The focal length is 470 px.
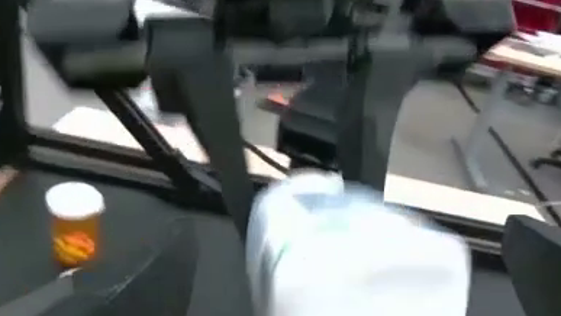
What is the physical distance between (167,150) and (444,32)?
416 millimetres

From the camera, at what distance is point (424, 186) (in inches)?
28.91

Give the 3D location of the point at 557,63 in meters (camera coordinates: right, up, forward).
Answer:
(1.406, 0.482, 2.288)

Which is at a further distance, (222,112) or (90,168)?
(90,168)

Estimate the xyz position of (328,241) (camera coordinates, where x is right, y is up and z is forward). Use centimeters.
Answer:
(1.1, -2.0, 11.1)

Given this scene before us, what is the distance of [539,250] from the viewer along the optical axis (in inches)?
3.53

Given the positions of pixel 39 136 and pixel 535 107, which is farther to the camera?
pixel 535 107

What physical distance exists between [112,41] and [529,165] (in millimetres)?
3325

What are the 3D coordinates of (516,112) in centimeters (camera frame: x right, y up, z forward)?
(206.9, 39.9, 397.6)

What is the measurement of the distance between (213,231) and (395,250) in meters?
0.450

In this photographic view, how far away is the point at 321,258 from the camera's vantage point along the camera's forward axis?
0.105 metres

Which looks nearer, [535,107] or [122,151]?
[122,151]

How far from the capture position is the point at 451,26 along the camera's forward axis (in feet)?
0.597

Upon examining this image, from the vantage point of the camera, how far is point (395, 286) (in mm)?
103

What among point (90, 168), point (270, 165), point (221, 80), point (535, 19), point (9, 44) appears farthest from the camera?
point (535, 19)

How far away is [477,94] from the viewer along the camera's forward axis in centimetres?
406.8

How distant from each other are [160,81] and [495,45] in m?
0.137

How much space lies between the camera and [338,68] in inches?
7.67

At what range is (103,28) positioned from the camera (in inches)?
6.21

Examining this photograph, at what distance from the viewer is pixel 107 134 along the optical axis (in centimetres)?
67.0

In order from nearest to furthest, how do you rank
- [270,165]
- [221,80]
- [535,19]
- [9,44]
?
1. [221,80]
2. [9,44]
3. [270,165]
4. [535,19]

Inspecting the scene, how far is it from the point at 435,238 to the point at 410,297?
1.7 centimetres
